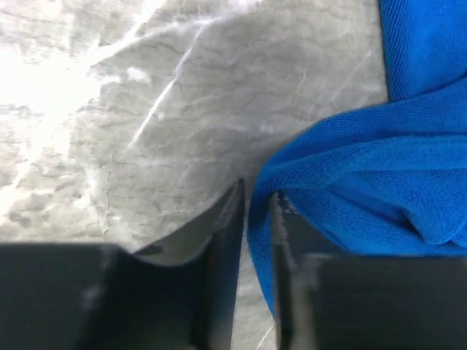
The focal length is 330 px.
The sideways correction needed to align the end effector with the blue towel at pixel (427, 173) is 8.3 cm to the right.
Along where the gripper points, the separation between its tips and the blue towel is 1.4 cm.
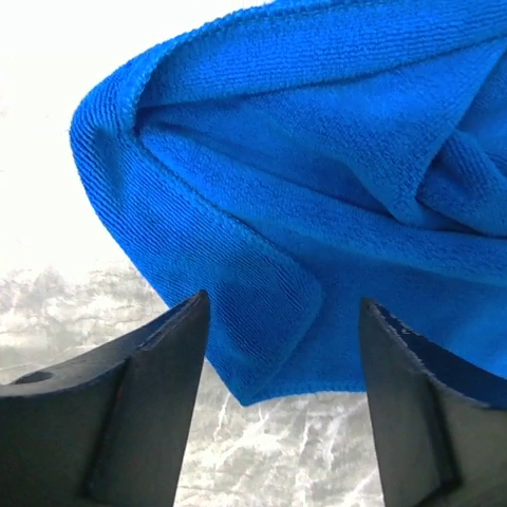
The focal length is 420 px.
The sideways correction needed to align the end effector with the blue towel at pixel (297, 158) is 0.5 cm to the right.
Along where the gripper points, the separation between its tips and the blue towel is 3.8 cm.
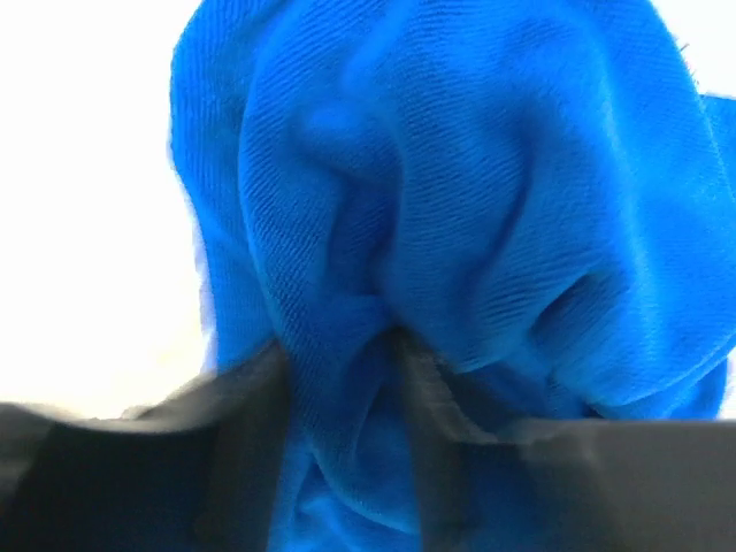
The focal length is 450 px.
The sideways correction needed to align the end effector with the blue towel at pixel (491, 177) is 3.9 cm to the right.
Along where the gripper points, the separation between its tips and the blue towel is 1.6 cm.
